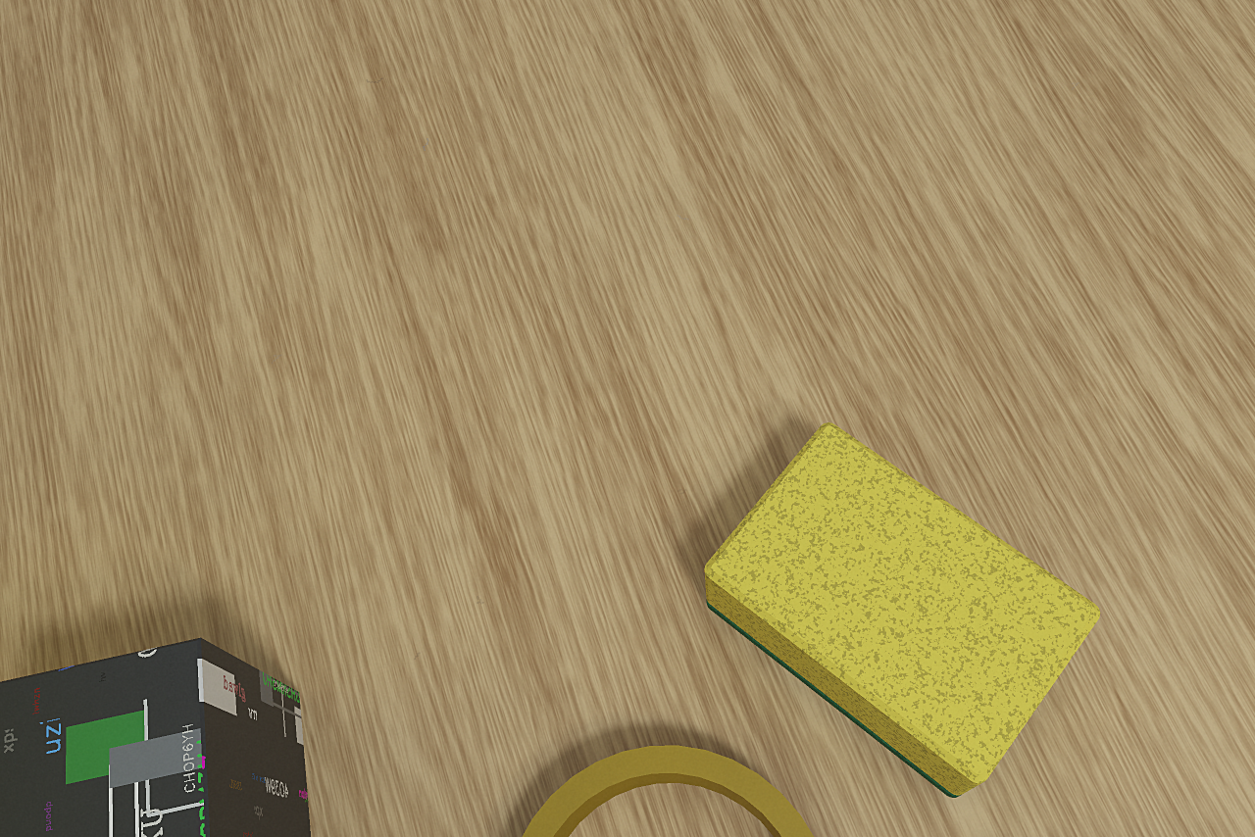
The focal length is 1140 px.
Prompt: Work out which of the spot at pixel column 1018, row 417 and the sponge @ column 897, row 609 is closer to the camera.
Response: The sponge @ column 897, row 609 is nearer the lens.

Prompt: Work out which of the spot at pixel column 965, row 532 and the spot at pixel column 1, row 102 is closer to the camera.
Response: The spot at pixel column 965, row 532 is nearer the lens.

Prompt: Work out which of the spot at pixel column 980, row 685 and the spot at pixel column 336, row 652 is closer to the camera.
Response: The spot at pixel column 980, row 685 is nearer the lens.

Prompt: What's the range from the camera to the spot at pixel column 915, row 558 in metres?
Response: That's 0.33 m.

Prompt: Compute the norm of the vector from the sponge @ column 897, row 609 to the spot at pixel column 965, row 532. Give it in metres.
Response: 0.03 m

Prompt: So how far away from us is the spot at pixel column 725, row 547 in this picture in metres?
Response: Approximately 0.33 m.

